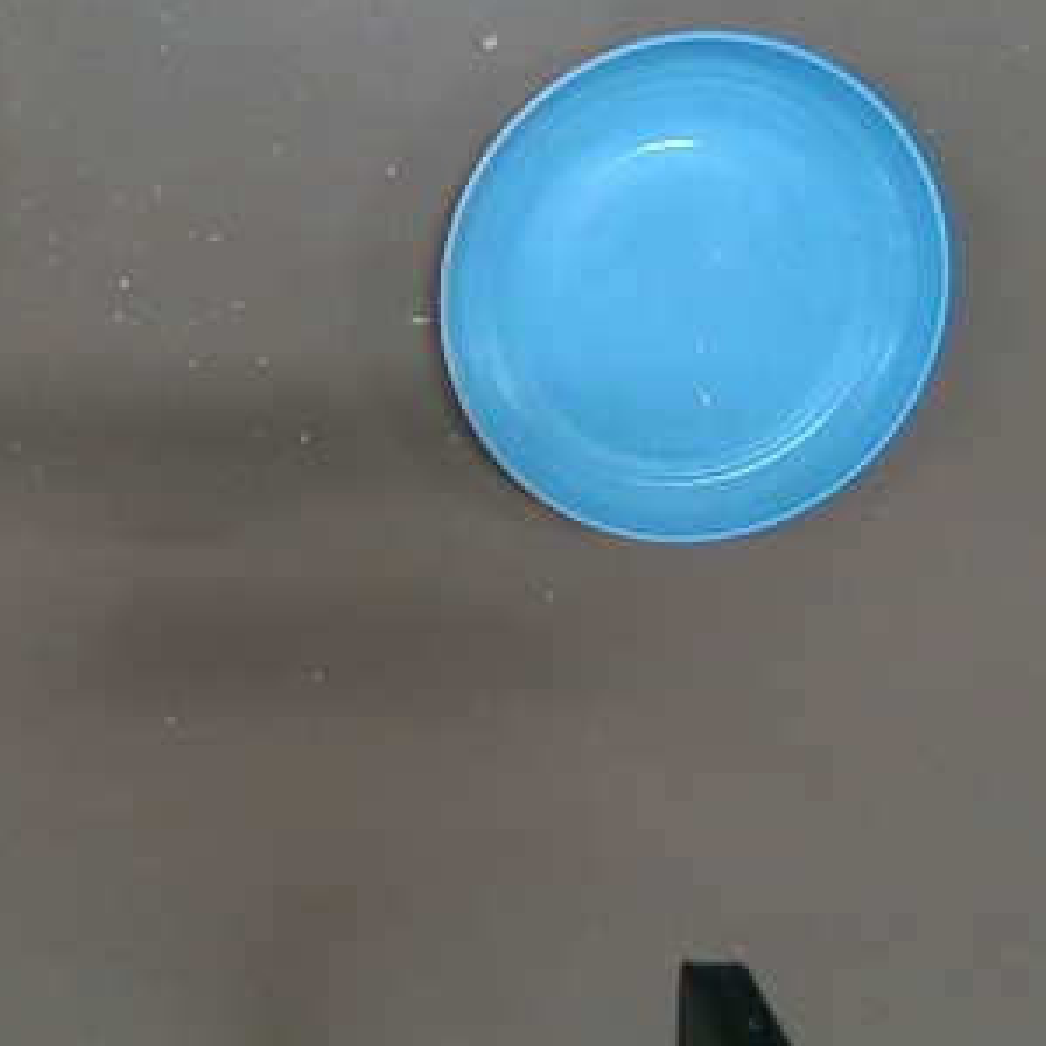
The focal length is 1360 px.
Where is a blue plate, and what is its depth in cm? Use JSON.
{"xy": [694, 264], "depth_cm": 54.1}
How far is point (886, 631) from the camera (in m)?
0.59
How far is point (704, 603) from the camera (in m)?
0.59
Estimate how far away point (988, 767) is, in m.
0.61
